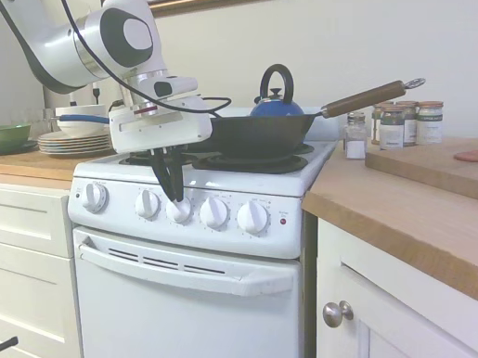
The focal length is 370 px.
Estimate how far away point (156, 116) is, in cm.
61.3
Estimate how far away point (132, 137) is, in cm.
64.9
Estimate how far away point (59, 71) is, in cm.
53.1
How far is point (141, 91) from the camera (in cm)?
58.6
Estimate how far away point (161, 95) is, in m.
0.575
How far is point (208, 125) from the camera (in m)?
0.584
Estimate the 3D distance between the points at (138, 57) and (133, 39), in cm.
2.6
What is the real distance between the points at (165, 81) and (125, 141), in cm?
15.0
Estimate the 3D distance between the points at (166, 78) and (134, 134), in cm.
11.8
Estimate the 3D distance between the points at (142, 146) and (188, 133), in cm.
10.3
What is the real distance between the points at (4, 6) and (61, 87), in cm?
13.1
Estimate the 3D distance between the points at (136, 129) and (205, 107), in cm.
13.1
